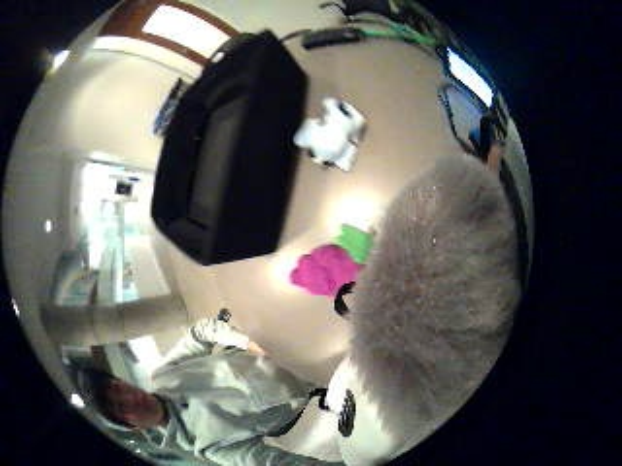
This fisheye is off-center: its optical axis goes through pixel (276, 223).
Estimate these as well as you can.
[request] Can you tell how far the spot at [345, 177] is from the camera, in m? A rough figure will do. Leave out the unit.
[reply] 0.22
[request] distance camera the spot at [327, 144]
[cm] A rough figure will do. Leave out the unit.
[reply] 20
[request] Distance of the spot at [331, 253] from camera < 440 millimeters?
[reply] Yes
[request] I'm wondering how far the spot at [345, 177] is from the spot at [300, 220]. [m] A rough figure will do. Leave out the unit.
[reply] 0.10
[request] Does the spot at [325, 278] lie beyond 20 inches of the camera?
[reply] No
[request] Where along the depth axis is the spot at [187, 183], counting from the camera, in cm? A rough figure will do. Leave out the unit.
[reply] 45
